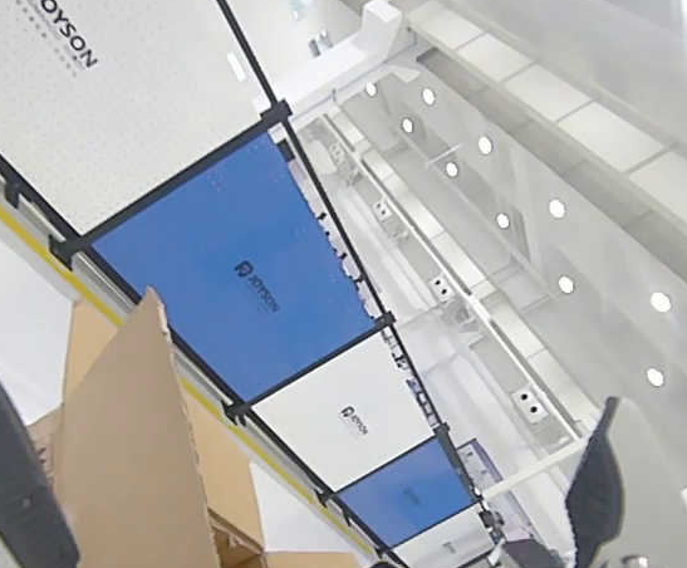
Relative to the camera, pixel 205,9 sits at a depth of 2.375 meters.
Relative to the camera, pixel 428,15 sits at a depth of 10.620 meters.
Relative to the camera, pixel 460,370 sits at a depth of 8.497 meters.
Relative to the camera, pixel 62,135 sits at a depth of 2.363 meters.
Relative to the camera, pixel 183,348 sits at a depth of 3.255 meters.
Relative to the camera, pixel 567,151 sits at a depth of 9.607 meters.
